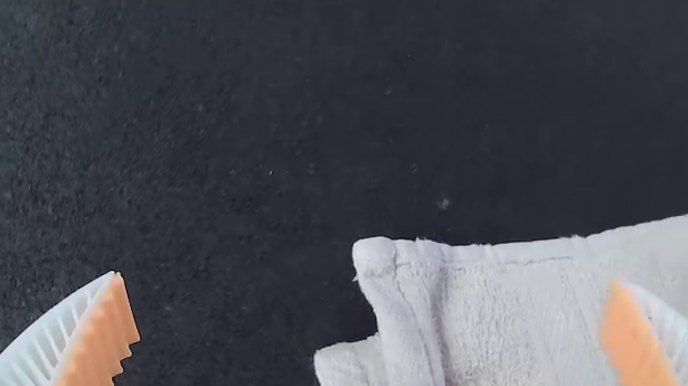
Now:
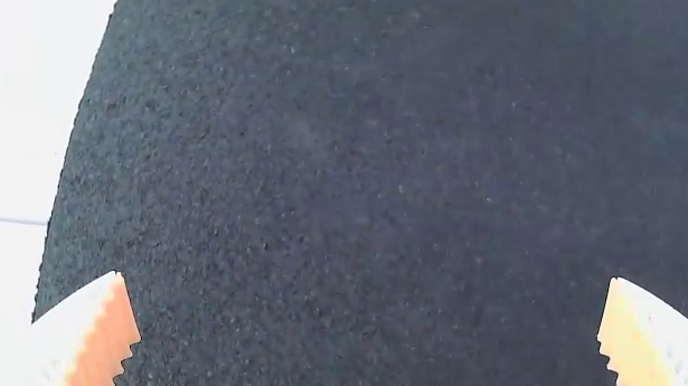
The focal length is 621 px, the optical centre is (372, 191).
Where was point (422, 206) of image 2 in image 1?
[137, 61]
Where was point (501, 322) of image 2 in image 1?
[232, 177]
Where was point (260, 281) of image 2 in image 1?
out of view
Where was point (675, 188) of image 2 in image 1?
out of view
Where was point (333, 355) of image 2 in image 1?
[59, 244]
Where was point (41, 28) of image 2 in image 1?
out of view
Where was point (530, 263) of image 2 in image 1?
[264, 101]
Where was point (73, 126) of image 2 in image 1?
out of view
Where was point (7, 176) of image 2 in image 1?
out of view
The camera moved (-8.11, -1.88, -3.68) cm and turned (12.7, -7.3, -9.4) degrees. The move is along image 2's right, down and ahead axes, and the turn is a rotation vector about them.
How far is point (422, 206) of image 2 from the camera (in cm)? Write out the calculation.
In image 1: (137, 61)
Lens distortion: too large to triangulate
Depth ≈ 28.0 cm
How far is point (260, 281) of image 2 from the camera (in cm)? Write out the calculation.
In image 1: out of view, so can't triangulate
Depth ≈ 25.8 cm
